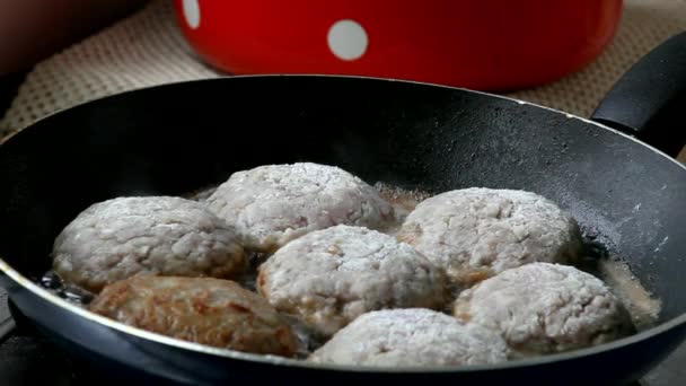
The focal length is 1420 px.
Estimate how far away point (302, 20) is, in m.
0.72
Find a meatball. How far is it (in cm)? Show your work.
Position in the image: (198, 313)
Endpoints: (100, 292), (295, 338)
Size in pixels = √((295 - 100)² + (338 - 292)²) = 200 px
Physical size ≈ 7.0 cm
Depth = focal length · physical size / size in pixels = 1420 · 7.0 / 200 = 49.7 cm
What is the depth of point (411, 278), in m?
0.54
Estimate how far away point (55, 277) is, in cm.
56.0
